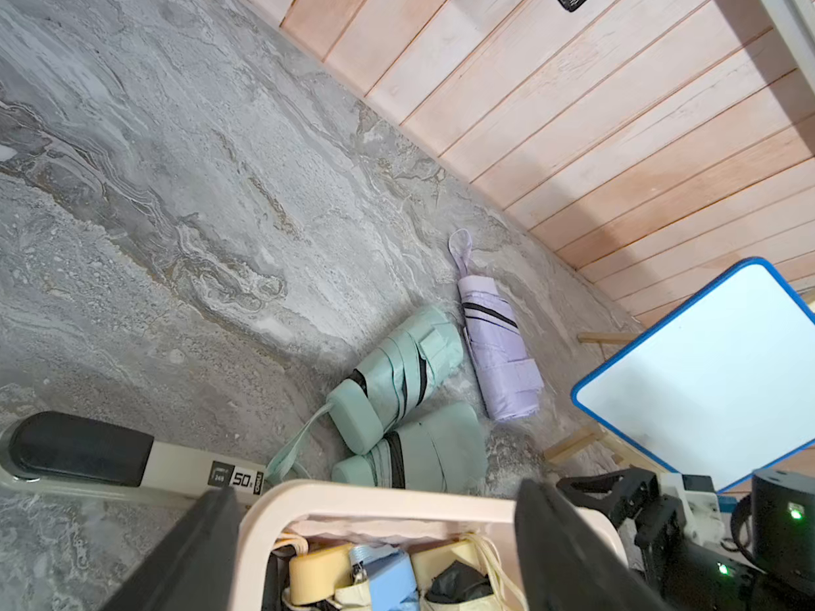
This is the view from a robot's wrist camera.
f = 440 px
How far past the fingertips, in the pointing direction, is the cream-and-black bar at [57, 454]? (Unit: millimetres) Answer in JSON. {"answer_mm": 90}
